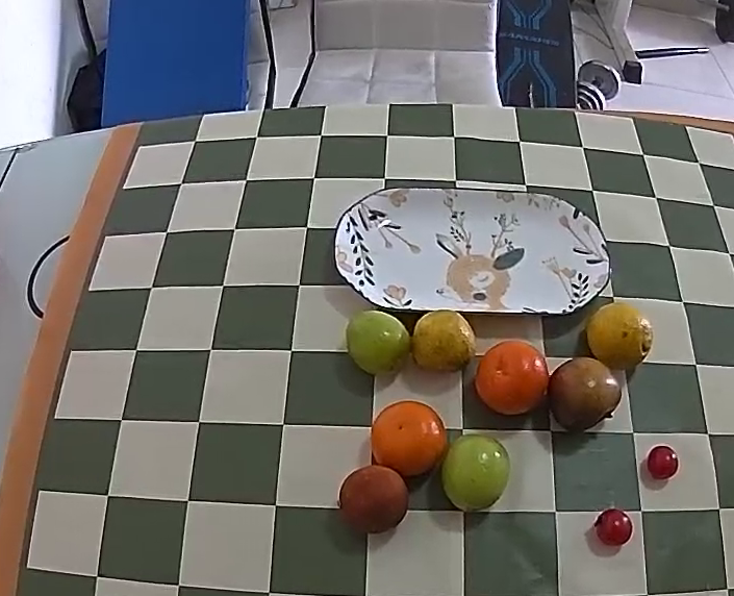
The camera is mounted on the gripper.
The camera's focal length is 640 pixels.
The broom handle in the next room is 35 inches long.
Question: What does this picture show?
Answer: A table with a green and cream checkered cover holds a decorated plate and an assortment of round fruits, with a chair and some gym gear behind it.

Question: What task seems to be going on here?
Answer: Probably sorting fruit or placing it on the plate.

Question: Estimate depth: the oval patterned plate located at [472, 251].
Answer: 64.2 cm.

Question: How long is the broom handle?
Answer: 35 inches.

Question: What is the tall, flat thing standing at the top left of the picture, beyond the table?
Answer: It is a plain blue panel or board.

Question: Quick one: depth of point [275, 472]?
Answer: 52.7 cm.

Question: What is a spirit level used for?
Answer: It is used to check whether a surface is perfectly horizontal or vertical.

